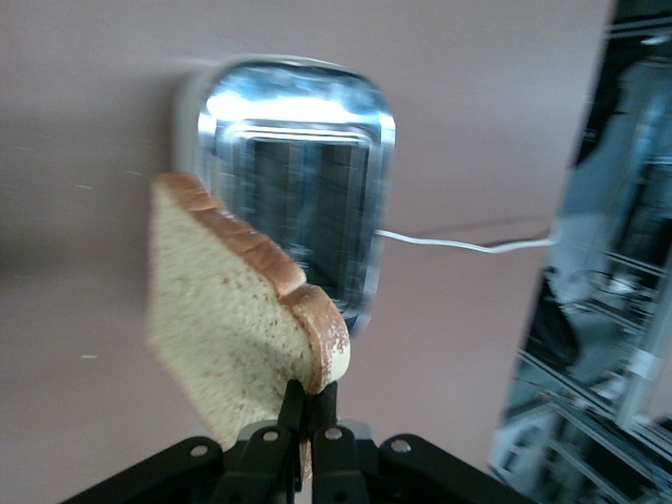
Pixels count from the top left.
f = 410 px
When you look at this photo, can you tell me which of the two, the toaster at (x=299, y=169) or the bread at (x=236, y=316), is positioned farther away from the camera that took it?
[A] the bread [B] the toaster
B
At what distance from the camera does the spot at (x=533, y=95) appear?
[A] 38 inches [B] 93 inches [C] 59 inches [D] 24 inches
D
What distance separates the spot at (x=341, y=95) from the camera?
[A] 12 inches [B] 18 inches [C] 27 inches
A
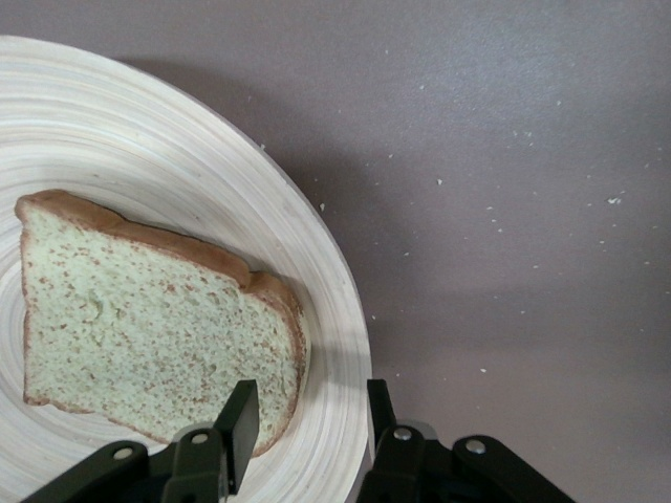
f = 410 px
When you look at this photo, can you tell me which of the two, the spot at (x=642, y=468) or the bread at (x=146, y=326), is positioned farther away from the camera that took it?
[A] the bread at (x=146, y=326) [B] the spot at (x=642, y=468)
B
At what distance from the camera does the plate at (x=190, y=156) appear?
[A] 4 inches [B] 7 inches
B
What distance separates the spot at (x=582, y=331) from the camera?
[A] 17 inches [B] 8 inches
B
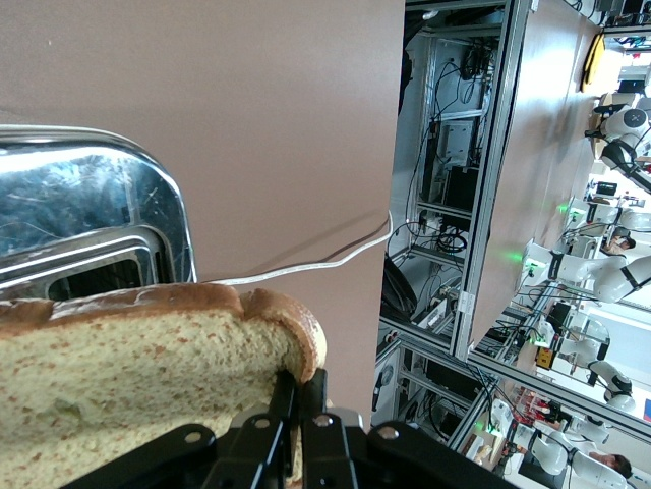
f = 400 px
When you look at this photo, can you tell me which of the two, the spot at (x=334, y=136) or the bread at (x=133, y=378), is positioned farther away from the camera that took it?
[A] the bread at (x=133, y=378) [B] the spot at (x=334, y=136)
B
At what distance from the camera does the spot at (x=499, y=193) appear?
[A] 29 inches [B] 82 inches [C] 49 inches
C
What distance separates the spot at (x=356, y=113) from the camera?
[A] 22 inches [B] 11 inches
A
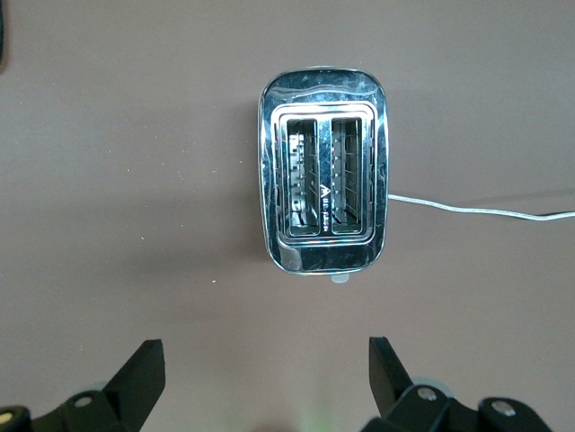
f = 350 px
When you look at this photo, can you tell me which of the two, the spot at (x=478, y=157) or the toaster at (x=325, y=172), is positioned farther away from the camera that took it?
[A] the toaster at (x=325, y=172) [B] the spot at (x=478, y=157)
B
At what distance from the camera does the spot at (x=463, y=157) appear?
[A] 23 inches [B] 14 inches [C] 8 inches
A
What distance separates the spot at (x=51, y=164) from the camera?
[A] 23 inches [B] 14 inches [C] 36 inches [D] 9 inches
A
